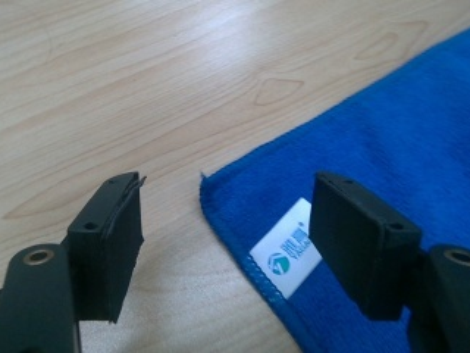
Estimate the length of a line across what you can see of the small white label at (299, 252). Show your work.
Physical size ≈ 2.2 cm
Opposite edges: (273, 227), (315, 268)
Size in pixels = √((315 - 273)² + (268 - 227)²) = 59 px
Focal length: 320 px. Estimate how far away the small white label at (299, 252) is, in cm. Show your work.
Depth = focal length · physical size / size in pixels = 320 · 2.2 / 59 = 11.9 cm
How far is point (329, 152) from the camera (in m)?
0.145
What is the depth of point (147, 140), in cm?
15.1
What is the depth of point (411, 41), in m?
0.185
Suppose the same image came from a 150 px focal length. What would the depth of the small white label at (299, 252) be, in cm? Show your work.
Depth = focal length · physical size / size in pixels = 150 · 2.2 / 59 = 5.6 cm
